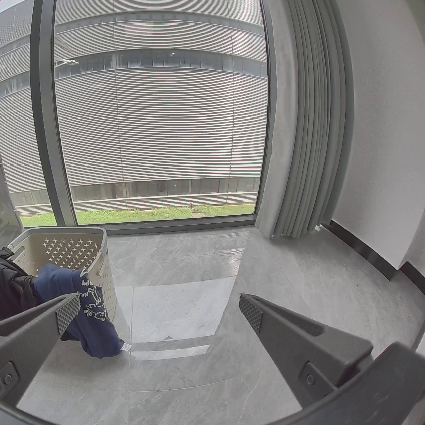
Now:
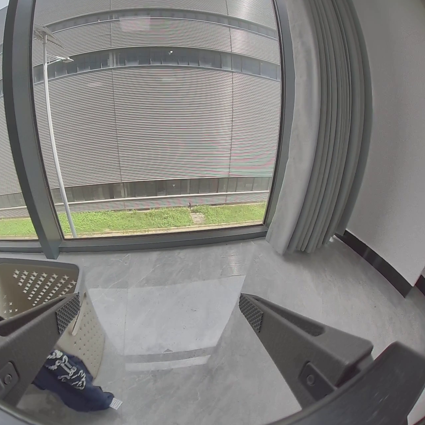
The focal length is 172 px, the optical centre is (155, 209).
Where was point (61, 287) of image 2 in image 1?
[84, 251]
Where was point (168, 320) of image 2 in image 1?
[169, 286]
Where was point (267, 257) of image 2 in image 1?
[256, 240]
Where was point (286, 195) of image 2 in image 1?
[270, 185]
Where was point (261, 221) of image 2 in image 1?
[252, 212]
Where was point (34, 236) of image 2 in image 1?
[50, 223]
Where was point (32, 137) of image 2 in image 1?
[54, 135]
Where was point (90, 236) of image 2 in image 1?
[101, 222]
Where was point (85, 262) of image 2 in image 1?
hidden
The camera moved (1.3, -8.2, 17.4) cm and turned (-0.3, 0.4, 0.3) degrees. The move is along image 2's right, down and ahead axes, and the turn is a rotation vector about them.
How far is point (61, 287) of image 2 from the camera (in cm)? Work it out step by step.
Same point in image 1: (84, 251)
Lens distortion: too large to triangulate
Estimated depth: about 48.6 cm
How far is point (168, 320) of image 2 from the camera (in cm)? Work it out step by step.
Same point in image 1: (169, 286)
Lens distortion: too large to triangulate
Estimated depth: about 61.8 cm
